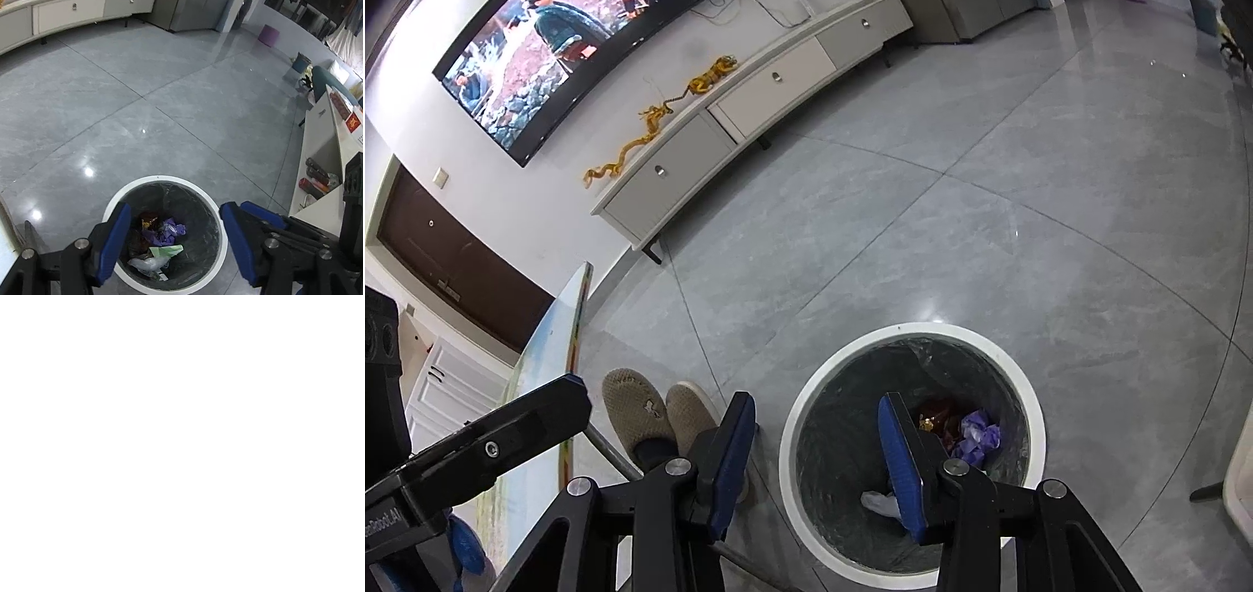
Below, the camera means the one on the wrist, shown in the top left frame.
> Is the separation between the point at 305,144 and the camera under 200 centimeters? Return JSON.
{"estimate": true}
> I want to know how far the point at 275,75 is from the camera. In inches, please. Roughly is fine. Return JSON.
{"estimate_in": 75}
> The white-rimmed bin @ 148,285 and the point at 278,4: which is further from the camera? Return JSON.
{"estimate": "point at 278,4"}
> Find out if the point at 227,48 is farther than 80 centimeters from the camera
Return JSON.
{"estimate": true}
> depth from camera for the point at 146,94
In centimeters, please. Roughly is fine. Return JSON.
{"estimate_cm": 97}
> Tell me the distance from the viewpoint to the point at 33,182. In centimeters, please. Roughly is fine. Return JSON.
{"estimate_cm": 53}
